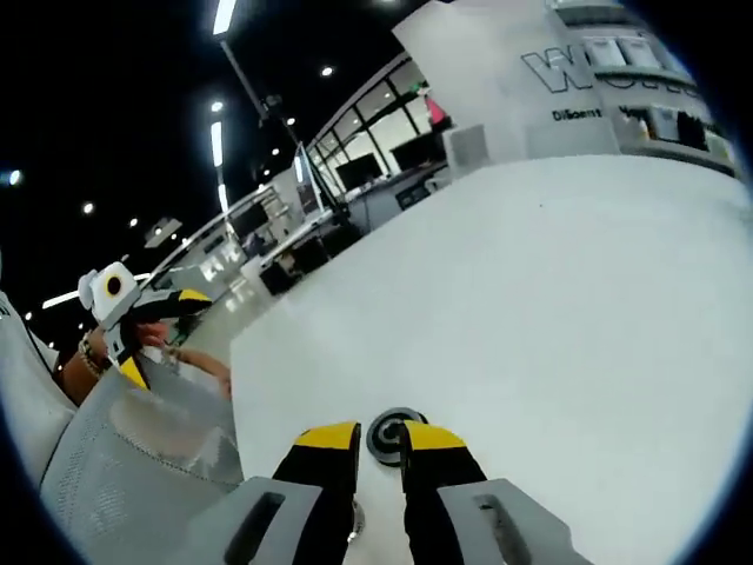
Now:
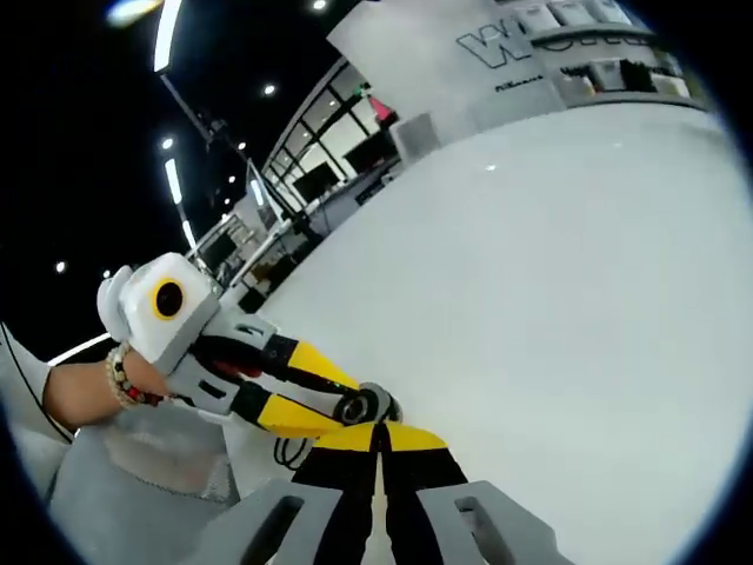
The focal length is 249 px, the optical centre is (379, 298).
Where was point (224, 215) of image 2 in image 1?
[261, 186]
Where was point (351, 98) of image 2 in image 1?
[407, 94]
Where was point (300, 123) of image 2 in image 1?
[352, 108]
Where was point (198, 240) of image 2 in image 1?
[231, 205]
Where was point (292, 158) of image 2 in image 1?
[338, 142]
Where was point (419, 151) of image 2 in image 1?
[468, 162]
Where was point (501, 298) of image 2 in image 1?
[528, 358]
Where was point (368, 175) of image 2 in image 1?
[412, 175]
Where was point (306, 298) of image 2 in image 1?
[336, 298]
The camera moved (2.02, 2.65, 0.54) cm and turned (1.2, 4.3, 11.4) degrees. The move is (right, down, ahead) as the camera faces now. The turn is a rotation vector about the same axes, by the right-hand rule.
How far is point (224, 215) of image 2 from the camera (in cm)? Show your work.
In image 1: (261, 186)
Lens distortion: too large to triangulate
Depth ≈ 392.9 cm
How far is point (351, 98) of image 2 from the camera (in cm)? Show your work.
In image 1: (407, 94)
Lens distortion: too large to triangulate
Depth ≈ 247.7 cm
